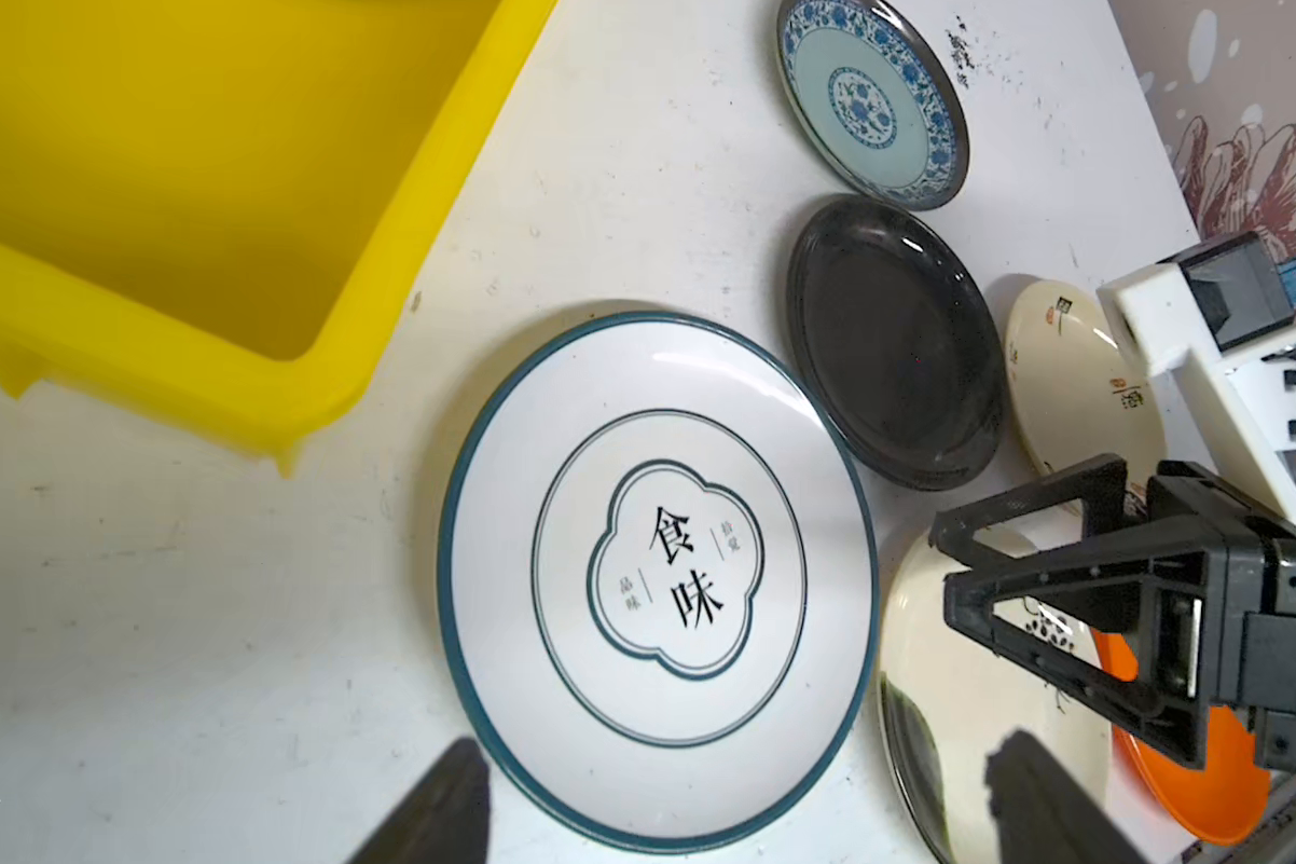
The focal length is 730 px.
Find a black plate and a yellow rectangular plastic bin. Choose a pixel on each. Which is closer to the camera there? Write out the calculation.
Black plate: at (896, 344), depth ≈ 39.3 cm
Yellow rectangular plastic bin: at (55, 141), depth ≈ 22.2 cm
Comparison: 22.2 < 39.3
Closer to the camera: yellow rectangular plastic bin
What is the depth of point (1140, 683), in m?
0.223
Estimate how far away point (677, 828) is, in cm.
23.9
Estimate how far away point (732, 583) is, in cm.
29.7
